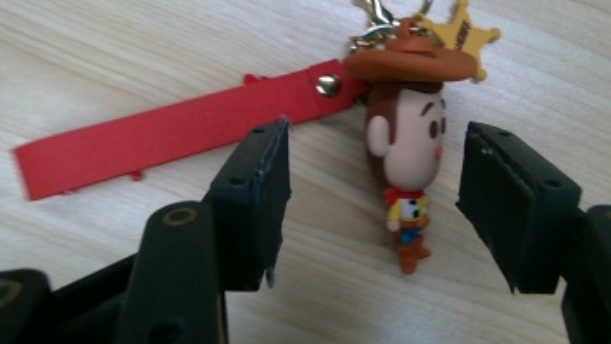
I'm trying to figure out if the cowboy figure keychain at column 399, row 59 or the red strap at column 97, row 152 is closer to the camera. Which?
the cowboy figure keychain
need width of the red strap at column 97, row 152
around 0.6 inches
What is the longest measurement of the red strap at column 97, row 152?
around 4.1 inches
